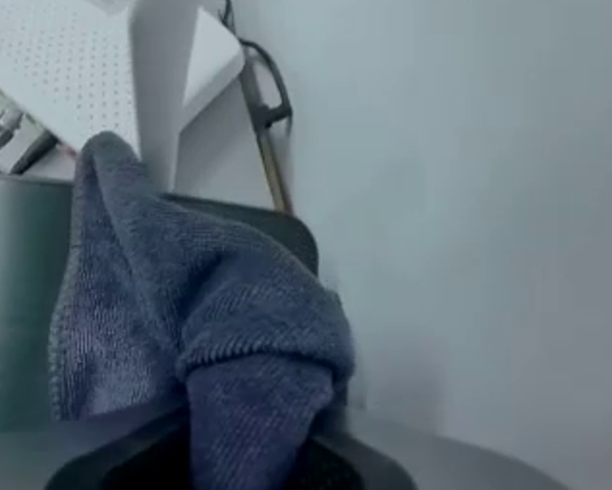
The difference in camera distance, the point at x=242, y=122 minus the point at x=277, y=377, is 0.109 m.
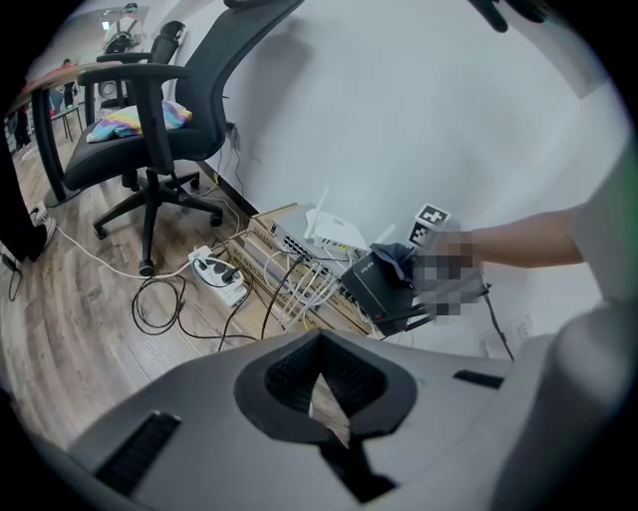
The difference in camera distance, the point at x=215, y=243 minus the point at x=429, y=190, is 0.282 m.
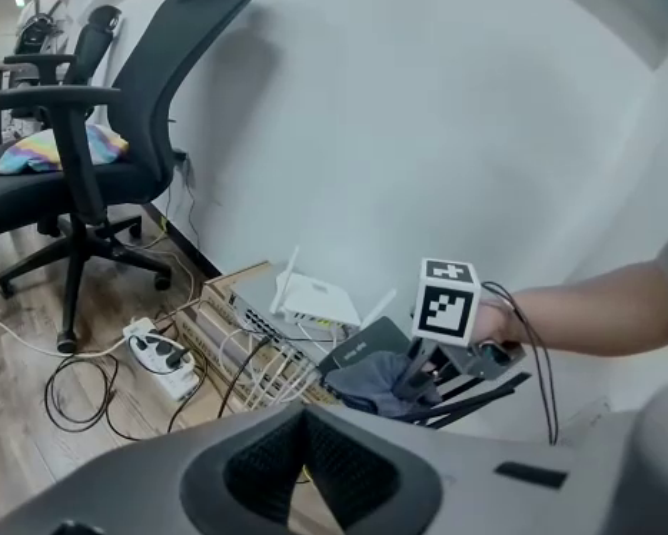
The difference in camera distance, the point at x=275, y=126 minus the point at x=368, y=379, is 0.252 m.
